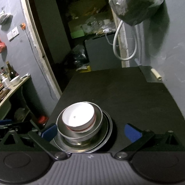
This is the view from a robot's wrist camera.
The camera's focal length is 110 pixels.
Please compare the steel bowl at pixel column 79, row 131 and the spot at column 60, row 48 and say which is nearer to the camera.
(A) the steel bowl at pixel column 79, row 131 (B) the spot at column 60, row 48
A

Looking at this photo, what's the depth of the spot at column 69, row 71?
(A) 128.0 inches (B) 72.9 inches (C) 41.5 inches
B

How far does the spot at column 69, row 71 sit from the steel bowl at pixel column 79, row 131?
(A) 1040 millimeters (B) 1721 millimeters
B

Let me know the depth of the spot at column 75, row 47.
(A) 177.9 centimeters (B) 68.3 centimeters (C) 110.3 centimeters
A

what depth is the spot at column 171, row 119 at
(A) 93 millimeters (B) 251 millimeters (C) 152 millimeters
B

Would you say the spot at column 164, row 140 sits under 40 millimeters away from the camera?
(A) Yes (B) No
B

